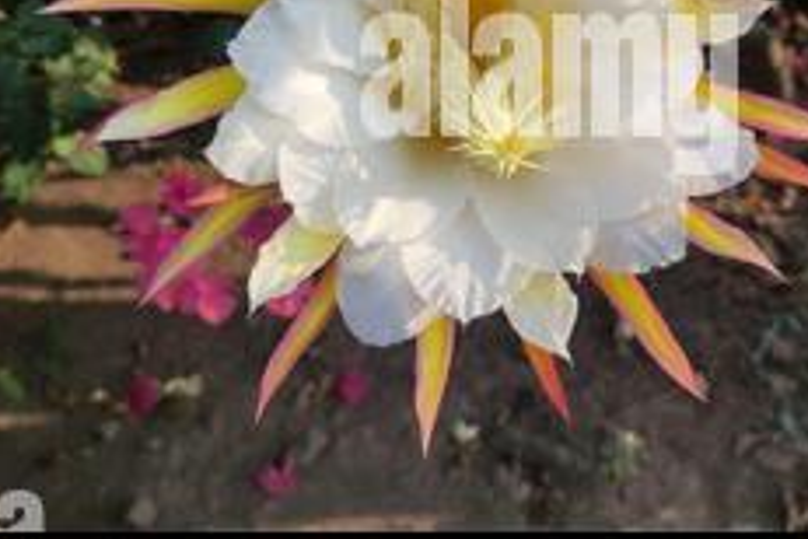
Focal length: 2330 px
**To pick up the white petal @ x=400, y=194, how wide is it across in mm?**
About 45 mm across.

